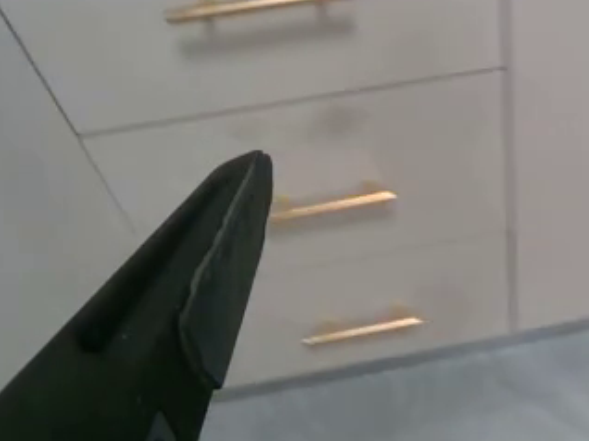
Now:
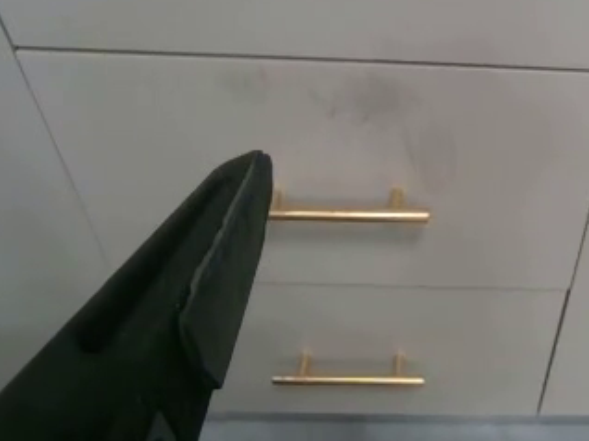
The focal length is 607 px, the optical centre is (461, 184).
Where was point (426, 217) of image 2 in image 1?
[391, 197]
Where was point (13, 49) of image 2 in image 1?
[78, 136]
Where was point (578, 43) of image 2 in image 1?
[467, 56]
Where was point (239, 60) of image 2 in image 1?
[237, 114]
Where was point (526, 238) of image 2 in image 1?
[468, 196]
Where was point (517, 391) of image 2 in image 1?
[493, 318]
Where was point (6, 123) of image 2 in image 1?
[80, 191]
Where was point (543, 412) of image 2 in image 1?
[518, 328]
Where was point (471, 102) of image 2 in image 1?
[403, 110]
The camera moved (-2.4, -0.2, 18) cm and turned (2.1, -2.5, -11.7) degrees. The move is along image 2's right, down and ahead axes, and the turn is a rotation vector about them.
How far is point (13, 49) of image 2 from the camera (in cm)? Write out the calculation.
In image 1: (78, 136)
Lens distortion: small
Corrected for the turn = (78, 136) rotated by (-2.1, 2.5, 11.7) degrees = (130, 87)
Disparity in x = 130 - 13 = 117 px
Pixels from centre = 130 - 461 = -331 px
Depth = (focal length · move right - pixels from centre · move ahead) / disparity = (607 · (-2.4) - (-331) · 18) / 117 = (-1456.8 - (-5958)) / 117 = 4501.2 / 117 = 38.5 cm
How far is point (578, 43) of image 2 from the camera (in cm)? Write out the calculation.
In image 1: (467, 56)
Lens distortion: small
Corrected for the turn = (467, 56) rotated by (-2.1, 2.5, 11.7) degrees = (517, 85)
Disparity in x = 517 - 578 = -61 px
Pixels from centre = 517 - 461 = 56 px
Depth = (focal length · move right - pixels from centre · move ahead) / disparity = (607 · (-2.4) - 56 · 18) / (-61) = (-1456.8 - 1008) / (-61) = -2464.8 / (-61) = 40.4 cm
